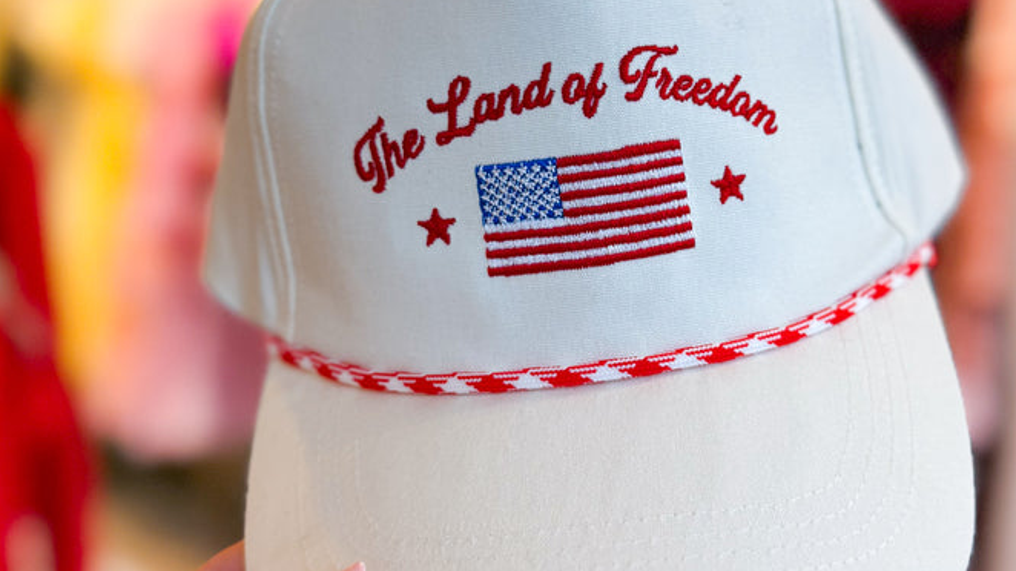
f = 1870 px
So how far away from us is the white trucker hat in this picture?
17.7 inches
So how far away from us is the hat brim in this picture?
17.2 inches
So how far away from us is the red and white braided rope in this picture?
17.9 inches
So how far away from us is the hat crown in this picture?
17.4 inches
